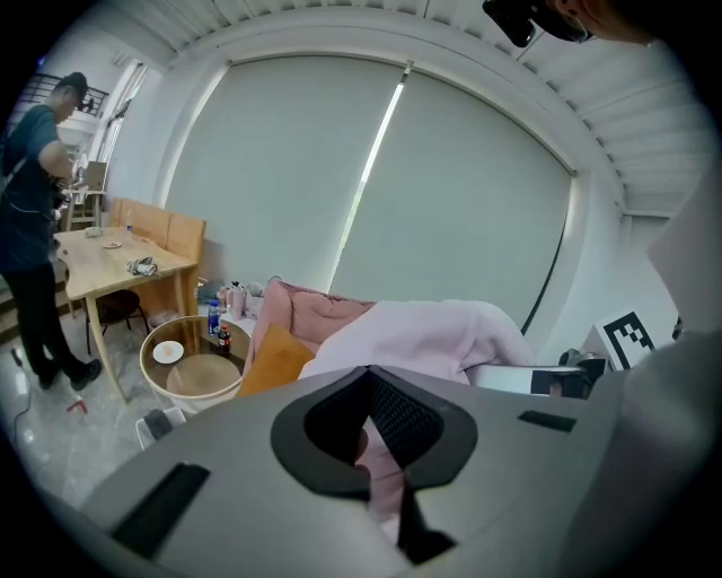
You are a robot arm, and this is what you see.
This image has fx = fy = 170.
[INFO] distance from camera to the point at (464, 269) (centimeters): 105.6
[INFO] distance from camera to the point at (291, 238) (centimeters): 106.9
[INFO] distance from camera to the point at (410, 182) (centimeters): 92.8
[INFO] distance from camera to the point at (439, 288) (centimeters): 109.0
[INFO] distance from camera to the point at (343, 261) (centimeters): 104.2
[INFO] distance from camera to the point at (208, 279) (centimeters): 111.9
